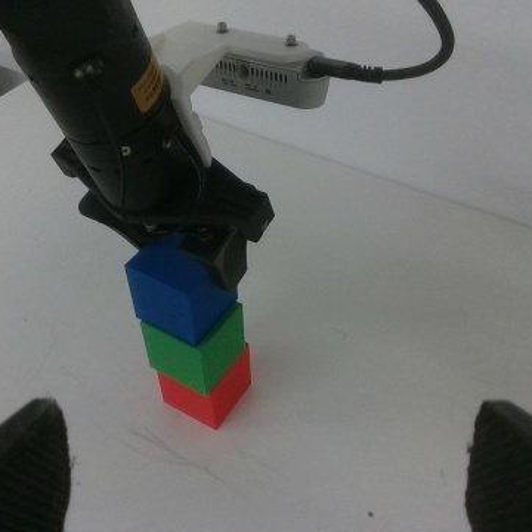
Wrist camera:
- The green cube at (194, 364), left of the hand or right of it? Tell me briefly.
- Looks like left.
- What is the remaining forward travel for the fingers to reach the green cube at (194, 364)? Tell me briefly.
- Still 0.291 metres.
